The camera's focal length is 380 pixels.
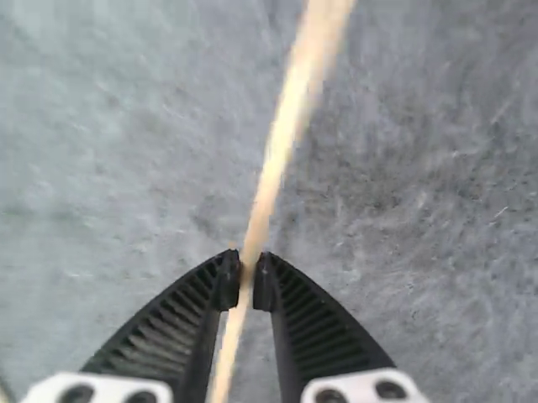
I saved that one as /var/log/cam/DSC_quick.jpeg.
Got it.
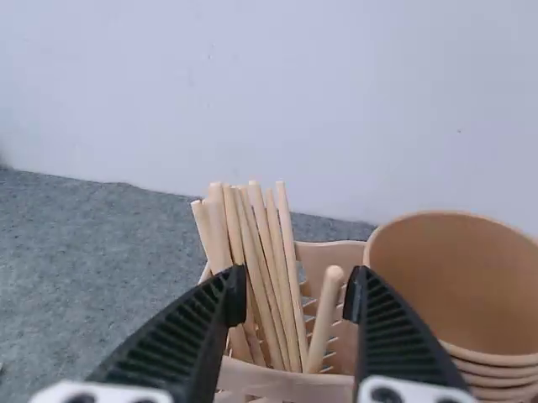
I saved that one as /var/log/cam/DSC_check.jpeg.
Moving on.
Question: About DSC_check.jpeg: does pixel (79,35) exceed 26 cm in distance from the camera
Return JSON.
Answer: {"value": true}

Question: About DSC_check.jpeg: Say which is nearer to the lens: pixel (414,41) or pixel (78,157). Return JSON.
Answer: {"value": "pixel (414,41)"}

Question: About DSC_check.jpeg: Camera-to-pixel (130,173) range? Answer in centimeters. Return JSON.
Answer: {"value_cm": 50.6}

